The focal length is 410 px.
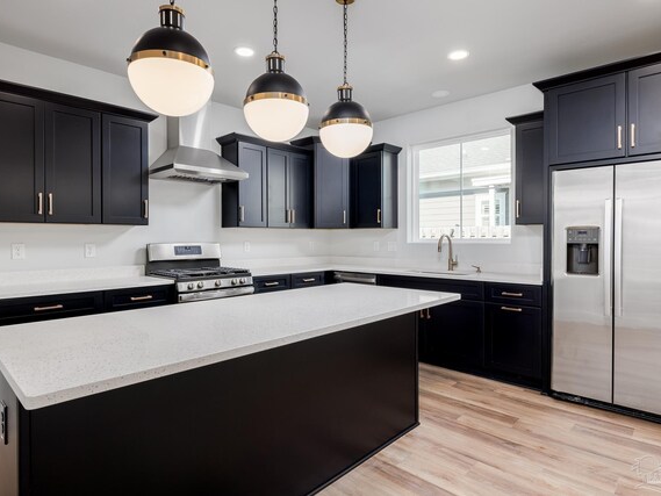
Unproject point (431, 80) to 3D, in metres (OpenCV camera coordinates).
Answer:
(0.93, -1.54, 3.82)

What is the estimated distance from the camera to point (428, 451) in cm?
241

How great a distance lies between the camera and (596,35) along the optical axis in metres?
2.98

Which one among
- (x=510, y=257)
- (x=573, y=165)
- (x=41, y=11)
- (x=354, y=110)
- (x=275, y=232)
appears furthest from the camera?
(x=275, y=232)

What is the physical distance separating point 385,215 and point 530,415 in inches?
101

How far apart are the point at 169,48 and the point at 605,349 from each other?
3276 mm

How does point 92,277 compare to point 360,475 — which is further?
point 92,277

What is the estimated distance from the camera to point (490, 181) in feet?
14.1

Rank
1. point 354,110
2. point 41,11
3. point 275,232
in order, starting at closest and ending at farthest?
point 354,110
point 41,11
point 275,232

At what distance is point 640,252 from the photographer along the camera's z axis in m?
2.82

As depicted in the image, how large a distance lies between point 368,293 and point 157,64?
1.73m

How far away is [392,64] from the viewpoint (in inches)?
137

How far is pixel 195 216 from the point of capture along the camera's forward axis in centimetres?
423

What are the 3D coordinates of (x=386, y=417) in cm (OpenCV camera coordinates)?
(33, 100, 244)

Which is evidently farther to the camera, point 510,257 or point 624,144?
point 510,257

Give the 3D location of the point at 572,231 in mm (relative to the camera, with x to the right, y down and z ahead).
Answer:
(1800, -122, 3104)

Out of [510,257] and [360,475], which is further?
[510,257]

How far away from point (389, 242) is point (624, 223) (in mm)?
2534

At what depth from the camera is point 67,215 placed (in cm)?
309

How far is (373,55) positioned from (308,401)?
2659 mm

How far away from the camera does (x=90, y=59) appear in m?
3.33

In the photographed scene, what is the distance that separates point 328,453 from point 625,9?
3.20m

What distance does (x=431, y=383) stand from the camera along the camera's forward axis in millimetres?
3532
